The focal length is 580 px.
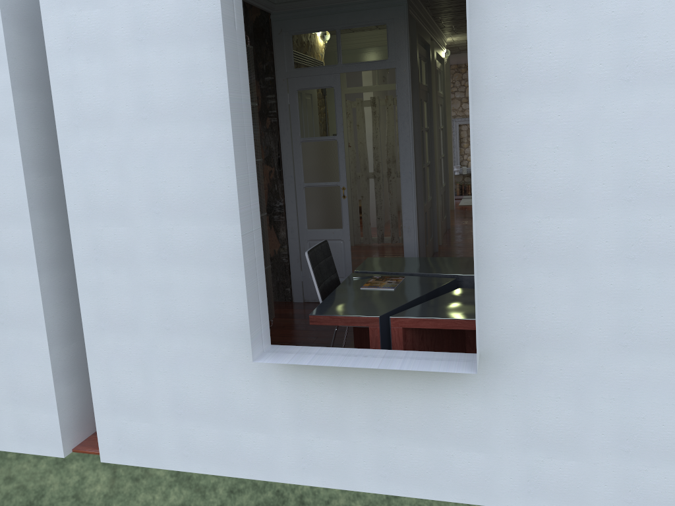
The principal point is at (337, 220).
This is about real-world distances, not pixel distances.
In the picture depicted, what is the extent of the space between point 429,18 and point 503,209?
5.32 metres

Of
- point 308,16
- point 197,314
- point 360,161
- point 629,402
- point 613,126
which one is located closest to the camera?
point 613,126

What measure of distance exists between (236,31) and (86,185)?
110 cm

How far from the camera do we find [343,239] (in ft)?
18.3

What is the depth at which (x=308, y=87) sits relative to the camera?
5.44 m

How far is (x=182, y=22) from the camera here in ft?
8.48

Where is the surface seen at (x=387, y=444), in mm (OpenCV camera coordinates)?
(228, 1013, 2637)

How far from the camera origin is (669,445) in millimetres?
2304

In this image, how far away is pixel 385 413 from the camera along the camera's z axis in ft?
8.58

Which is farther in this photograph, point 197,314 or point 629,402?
point 197,314

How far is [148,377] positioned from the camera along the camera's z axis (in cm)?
294

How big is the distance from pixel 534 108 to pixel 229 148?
1.30m

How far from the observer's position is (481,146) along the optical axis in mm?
2319

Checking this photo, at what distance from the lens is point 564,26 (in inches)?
85.5

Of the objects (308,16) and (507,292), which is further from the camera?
(308,16)

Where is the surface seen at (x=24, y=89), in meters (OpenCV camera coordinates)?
(-1.59, -0.66, 2.97)

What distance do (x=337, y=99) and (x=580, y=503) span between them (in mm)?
3870

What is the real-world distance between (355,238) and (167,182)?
592cm

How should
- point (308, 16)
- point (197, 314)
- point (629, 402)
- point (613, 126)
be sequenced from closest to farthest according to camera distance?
point (613, 126) < point (629, 402) < point (197, 314) < point (308, 16)

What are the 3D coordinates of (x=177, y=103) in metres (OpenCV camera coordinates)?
(-0.73, -0.53, 2.66)

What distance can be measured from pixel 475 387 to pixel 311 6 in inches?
156

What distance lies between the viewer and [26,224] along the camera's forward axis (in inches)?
118

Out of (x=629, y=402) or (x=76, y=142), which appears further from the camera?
(x=76, y=142)
